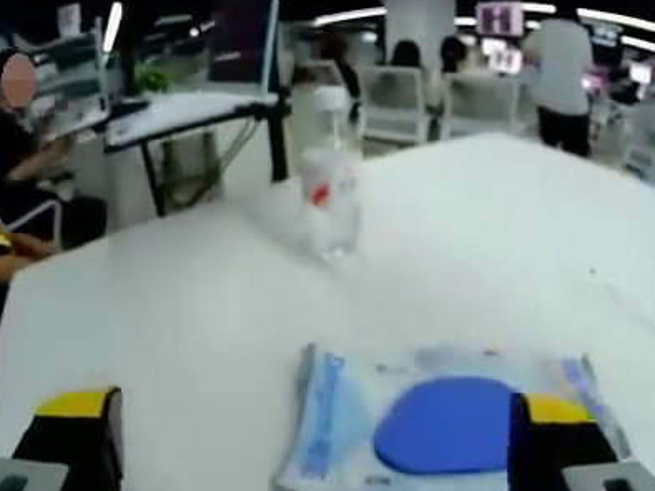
The white cap is at a depth of 31.2cm.
The width across the bottle works out to 5.5cm.
